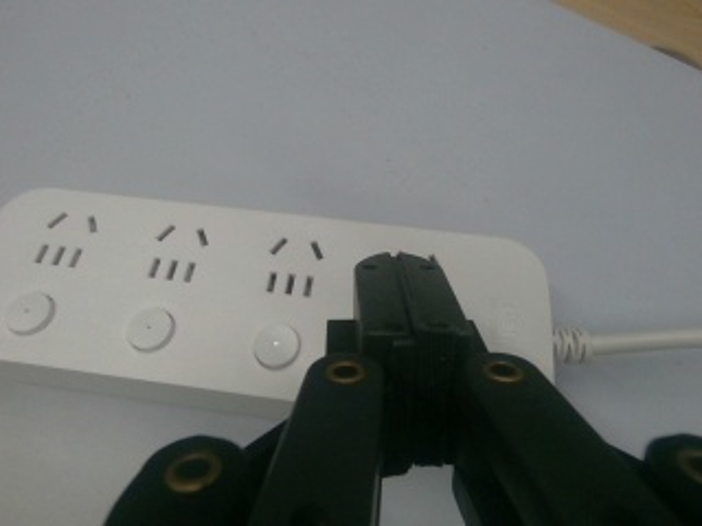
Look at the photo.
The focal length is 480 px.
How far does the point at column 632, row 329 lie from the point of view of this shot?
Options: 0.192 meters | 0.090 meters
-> 0.192 meters
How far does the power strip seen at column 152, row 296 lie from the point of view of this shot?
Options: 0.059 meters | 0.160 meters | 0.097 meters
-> 0.160 meters
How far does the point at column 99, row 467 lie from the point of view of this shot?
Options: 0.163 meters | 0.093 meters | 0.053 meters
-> 0.163 meters
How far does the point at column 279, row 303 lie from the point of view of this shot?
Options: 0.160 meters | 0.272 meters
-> 0.160 meters
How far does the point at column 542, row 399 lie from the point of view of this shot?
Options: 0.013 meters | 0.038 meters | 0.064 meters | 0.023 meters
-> 0.064 meters
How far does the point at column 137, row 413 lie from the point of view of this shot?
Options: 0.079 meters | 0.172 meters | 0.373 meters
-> 0.172 meters
